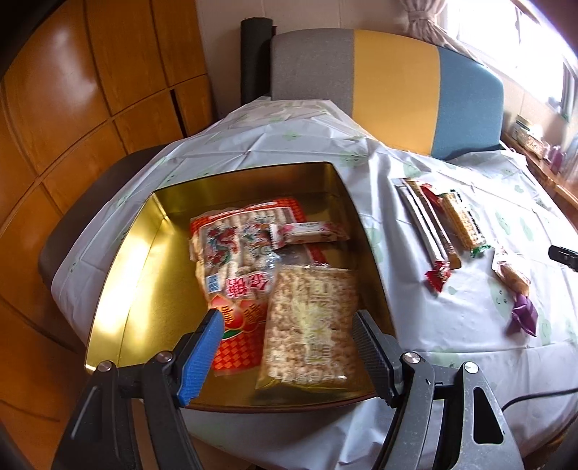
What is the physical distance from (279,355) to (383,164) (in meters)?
0.34

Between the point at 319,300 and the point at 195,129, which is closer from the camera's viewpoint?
the point at 319,300

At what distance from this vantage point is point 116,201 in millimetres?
392

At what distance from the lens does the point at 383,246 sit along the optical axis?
0.25m

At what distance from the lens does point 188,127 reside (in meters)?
1.00

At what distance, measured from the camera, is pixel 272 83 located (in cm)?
78.8

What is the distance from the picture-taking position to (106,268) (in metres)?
0.27

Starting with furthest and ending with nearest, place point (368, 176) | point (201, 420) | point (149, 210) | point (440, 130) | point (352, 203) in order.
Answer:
point (440, 130), point (368, 176), point (149, 210), point (352, 203), point (201, 420)

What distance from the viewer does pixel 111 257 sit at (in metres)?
0.28

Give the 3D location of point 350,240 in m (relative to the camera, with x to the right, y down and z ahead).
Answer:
(0.069, -0.013, 0.235)

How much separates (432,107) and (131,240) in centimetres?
107.3

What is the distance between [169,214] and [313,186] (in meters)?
0.23

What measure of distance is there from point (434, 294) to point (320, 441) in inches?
7.18

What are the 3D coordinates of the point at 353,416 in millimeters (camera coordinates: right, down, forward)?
(54, 134, 140)

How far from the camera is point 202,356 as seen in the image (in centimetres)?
8.3

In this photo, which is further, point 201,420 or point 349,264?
point 349,264

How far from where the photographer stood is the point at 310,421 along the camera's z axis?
14.2 centimetres

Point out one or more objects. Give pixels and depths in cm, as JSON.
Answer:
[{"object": "gold tin", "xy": [119, 275], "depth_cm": 21.0}, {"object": "puffed rice bag", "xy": [311, 325], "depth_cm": 16.7}]
